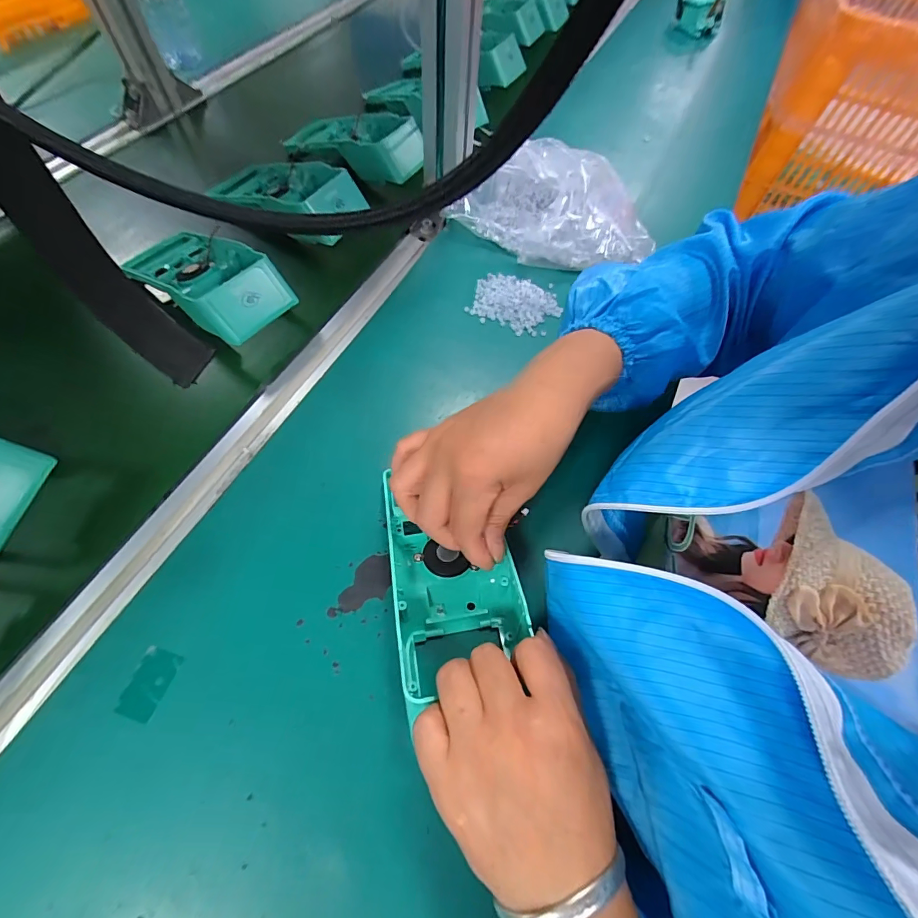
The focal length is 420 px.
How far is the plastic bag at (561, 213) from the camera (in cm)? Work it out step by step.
Edges: (442, 213), (635, 213)
Real size ≈ 21.7 cm
Size in pixels = 635 − 442 = 193 px
Distance = focal length × real size / size in pixels = 420 × 21.7 / 193 = 47.2 cm
